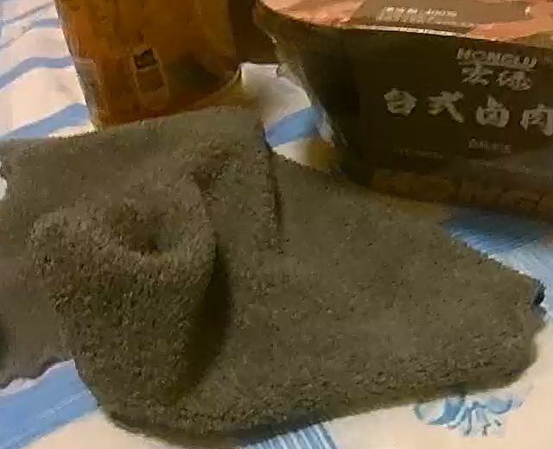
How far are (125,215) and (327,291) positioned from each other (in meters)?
0.074

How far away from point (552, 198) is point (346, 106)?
88 millimetres

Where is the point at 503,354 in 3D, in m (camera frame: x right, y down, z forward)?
(0.070, 0.039, 0.187)

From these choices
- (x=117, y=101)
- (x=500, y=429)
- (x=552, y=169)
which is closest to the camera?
(x=500, y=429)

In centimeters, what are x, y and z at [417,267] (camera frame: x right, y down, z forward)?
(5.0, 1.5, 22.5)

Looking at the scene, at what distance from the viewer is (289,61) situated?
257 millimetres

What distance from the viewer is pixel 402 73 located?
22.2 centimetres

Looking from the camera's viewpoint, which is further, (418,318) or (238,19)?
(238,19)

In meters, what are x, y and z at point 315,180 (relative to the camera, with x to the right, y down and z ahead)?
(0.016, -0.019, 0.279)

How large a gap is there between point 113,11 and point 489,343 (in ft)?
0.742

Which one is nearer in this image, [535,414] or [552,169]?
[535,414]

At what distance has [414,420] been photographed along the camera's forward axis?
185 mm

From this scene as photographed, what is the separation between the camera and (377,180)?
27.3 centimetres

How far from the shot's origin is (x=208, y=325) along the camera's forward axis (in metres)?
0.203

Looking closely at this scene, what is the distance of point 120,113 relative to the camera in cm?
32.7

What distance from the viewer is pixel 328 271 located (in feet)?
0.764

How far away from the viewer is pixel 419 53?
21.2cm

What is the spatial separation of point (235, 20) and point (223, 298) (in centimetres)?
23.4

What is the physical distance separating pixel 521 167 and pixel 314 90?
87mm

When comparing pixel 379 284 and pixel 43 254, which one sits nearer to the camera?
pixel 43 254

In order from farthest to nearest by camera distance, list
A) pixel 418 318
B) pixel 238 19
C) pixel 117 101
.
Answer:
1. pixel 238 19
2. pixel 117 101
3. pixel 418 318

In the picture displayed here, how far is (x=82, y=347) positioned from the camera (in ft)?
0.631

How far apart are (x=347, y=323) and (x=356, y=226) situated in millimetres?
52
